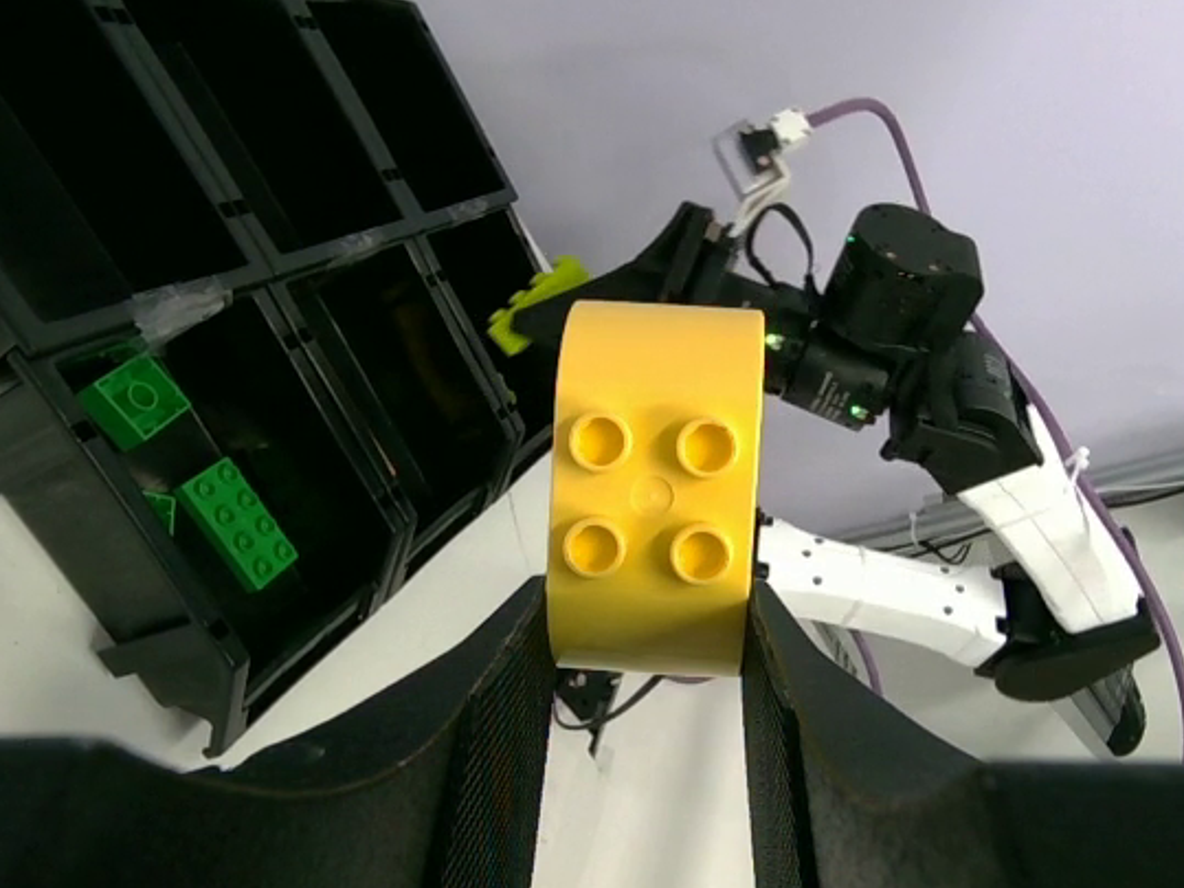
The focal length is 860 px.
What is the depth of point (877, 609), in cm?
59.2
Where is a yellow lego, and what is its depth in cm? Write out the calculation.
Pixel: (657, 412)
Edge pixels: (643, 670), (664, 305)
Size in pixels = √((664 - 643)² + (670 - 305)²) = 366 px
Real size ≈ 5.8 cm
Depth = focal length × real size / size in pixels = 860 × 5.8 / 366 = 13.6 cm
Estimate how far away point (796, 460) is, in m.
0.941
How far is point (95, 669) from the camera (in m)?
0.367
